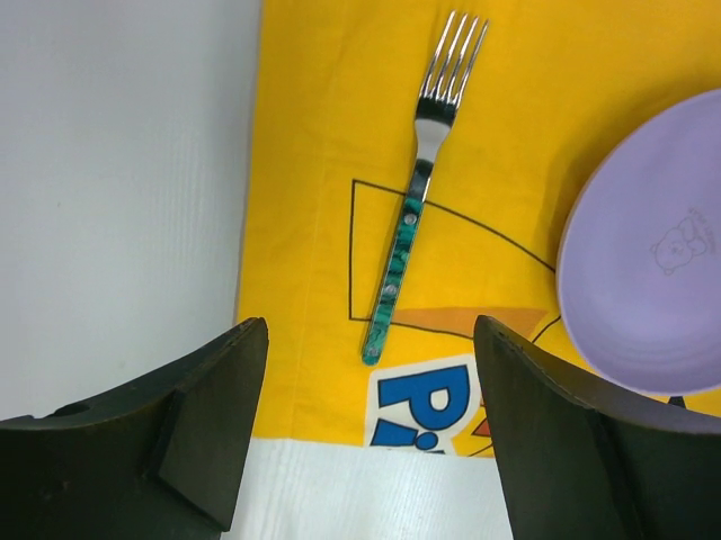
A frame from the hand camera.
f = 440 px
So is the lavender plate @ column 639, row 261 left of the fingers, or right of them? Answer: Right.
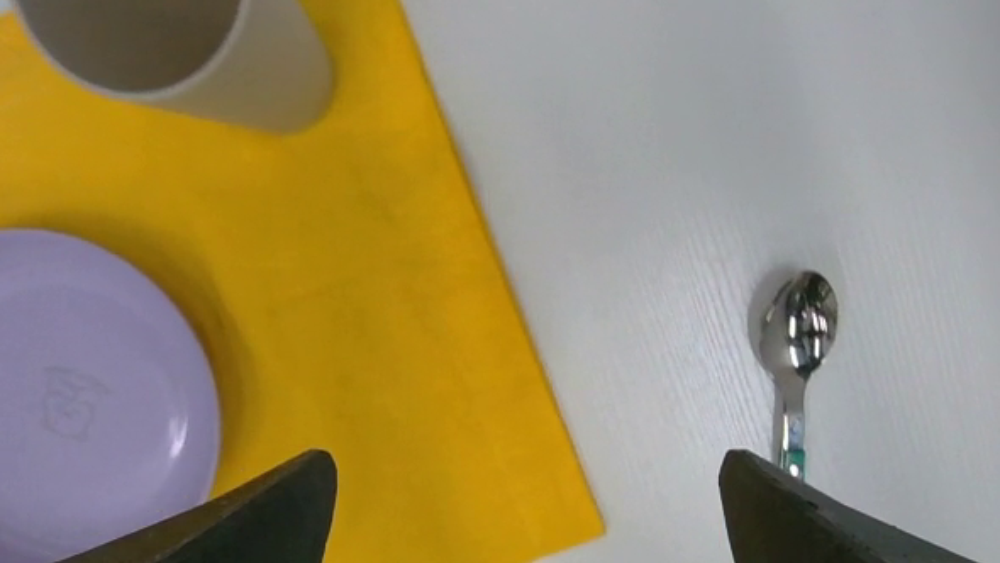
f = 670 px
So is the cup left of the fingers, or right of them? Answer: Left.
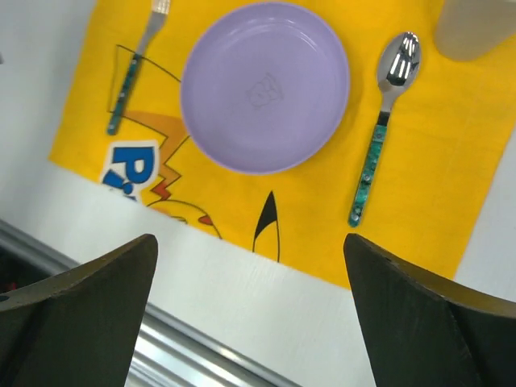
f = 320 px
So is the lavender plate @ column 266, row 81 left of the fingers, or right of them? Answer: Right.
